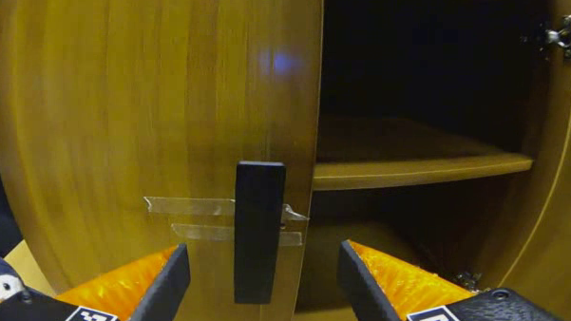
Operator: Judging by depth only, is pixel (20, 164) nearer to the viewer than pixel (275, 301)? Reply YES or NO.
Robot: YES
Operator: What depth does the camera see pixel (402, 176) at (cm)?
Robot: about 23.7 cm
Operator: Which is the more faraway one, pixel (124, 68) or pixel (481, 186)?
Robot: pixel (481, 186)
